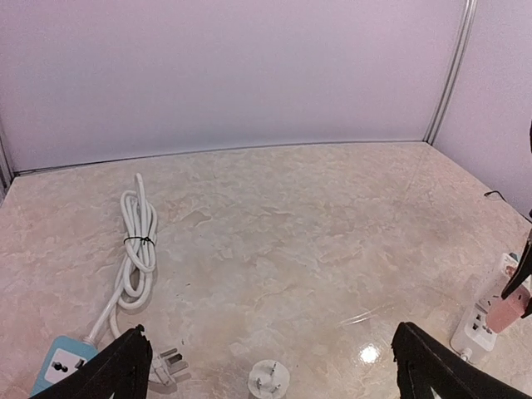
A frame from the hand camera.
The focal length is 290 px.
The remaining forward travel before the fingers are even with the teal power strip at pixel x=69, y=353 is fifty-one millimetres.
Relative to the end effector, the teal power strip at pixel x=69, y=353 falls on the left.
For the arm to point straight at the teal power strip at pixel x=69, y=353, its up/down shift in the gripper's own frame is one hundred seventeen millimetres down.
